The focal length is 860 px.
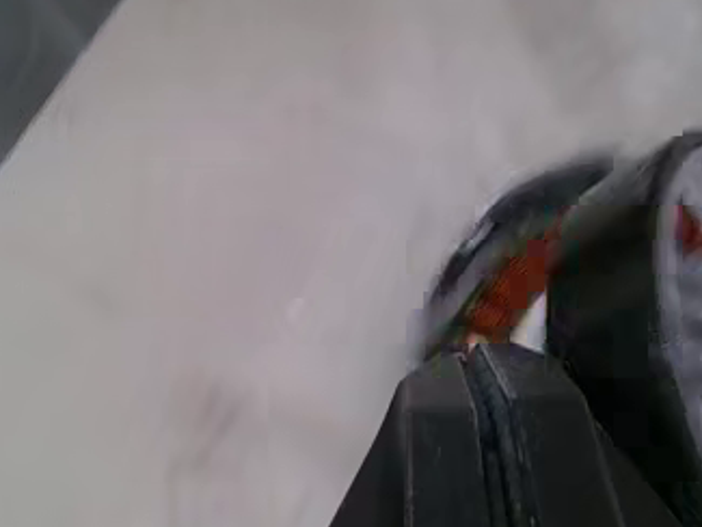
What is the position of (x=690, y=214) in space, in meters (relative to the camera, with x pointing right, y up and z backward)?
(0.041, 0.006, -0.101)

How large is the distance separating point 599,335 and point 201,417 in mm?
84

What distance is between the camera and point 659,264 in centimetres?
8.9

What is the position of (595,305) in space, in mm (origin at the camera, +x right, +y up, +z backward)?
(27, -5, -93)

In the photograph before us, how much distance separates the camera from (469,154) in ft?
0.586

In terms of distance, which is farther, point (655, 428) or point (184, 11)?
point (184, 11)

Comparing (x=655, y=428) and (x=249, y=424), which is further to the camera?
(x=249, y=424)

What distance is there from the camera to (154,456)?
149mm

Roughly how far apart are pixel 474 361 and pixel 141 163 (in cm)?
11.0

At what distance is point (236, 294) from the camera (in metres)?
0.162

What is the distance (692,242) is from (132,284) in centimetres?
10.3

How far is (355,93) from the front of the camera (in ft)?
0.603

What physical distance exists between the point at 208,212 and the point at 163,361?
3.2 centimetres

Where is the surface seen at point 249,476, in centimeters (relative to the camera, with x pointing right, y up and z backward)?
(-1.8, -3.7, -14.9)

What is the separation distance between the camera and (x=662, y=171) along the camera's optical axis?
0.334 ft

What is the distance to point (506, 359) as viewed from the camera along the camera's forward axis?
0.267 feet

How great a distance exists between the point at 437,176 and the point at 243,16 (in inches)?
2.21

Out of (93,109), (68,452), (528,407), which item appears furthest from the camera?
(93,109)

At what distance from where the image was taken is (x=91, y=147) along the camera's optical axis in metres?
0.175

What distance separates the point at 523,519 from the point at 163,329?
4.23 inches

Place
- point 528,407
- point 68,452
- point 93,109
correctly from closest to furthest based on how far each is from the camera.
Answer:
point 528,407 < point 68,452 < point 93,109

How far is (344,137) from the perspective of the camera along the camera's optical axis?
17.9 centimetres

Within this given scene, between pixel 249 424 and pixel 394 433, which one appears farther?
pixel 249 424
